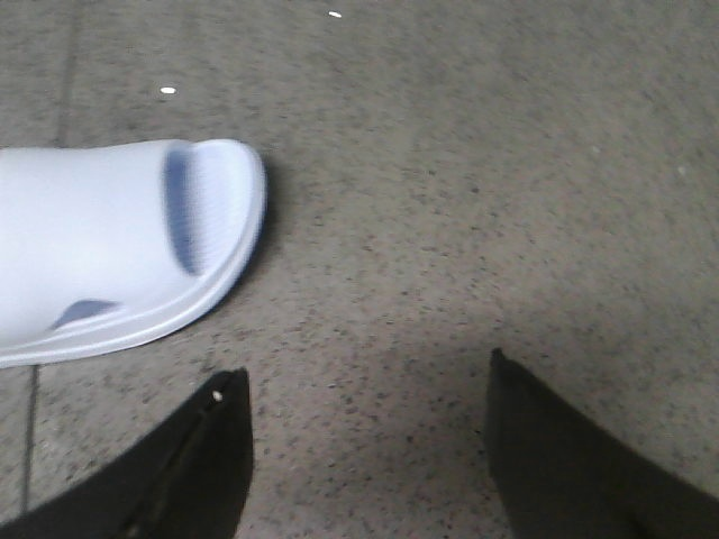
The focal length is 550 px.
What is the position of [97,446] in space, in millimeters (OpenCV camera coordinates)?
(-122, 90, 263)

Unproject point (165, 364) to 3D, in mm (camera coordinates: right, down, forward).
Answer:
(-96, 54, 279)

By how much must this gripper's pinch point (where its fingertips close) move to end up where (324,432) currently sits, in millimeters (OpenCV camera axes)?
(-18, 51, 144)

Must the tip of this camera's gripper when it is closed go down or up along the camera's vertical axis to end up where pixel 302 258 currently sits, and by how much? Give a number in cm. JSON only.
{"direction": "up", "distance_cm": 3.1}

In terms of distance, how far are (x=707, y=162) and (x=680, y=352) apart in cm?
11.9

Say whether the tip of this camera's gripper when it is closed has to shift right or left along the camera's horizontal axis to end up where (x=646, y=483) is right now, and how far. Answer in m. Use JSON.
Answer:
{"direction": "right", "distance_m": 0.034}

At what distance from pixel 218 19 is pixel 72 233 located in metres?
0.20

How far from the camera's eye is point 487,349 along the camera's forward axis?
27.4cm

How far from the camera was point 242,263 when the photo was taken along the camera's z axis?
0.28m

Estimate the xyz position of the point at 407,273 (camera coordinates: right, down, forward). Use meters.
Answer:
(0.027, 0.009, 0.294)

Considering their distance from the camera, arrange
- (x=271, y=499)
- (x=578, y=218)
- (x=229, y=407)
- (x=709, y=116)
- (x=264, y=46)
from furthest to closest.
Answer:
(x=264, y=46) > (x=709, y=116) > (x=578, y=218) > (x=271, y=499) > (x=229, y=407)

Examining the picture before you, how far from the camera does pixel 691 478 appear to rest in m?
0.24

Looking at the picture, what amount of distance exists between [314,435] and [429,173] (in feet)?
0.52

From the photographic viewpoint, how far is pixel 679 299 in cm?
28.1

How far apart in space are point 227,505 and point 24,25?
0.42 m

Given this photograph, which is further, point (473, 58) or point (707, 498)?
point (473, 58)

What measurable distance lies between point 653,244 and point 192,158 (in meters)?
0.25

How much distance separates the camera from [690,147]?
32.2cm

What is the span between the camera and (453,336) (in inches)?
10.94

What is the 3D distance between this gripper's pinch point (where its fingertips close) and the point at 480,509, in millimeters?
158

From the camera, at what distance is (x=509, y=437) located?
101mm

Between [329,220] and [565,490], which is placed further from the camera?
[329,220]

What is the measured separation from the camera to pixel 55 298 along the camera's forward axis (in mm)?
254

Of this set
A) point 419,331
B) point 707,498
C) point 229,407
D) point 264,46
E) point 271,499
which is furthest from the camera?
point 264,46

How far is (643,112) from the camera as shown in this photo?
33.4cm

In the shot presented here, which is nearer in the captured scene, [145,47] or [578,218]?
[578,218]

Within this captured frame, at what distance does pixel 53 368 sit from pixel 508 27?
1.118 feet
